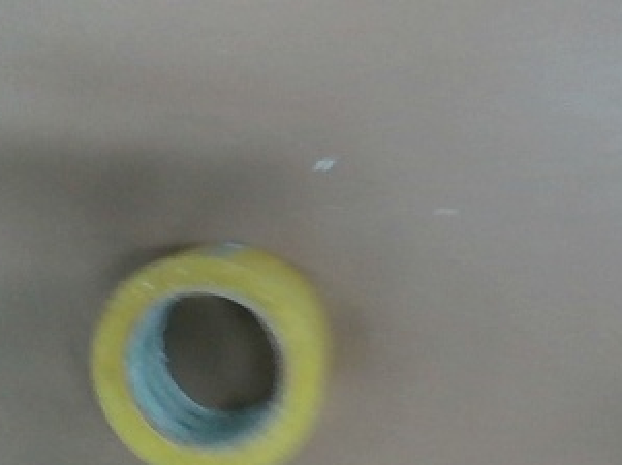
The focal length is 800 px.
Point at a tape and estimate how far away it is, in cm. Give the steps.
Position in the image: (199, 443)
Edge pixels: (91, 363), (327, 363)
Size in the image = 327 − 91 = 236 px
Actual size ≈ 11.1 cm
Depth = focal length × actual size ÷ size in the image = 800 × 11.1 ÷ 236 = 37.6 cm
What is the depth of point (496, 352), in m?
0.415
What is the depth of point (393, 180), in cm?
40.5
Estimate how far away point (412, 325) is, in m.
0.415
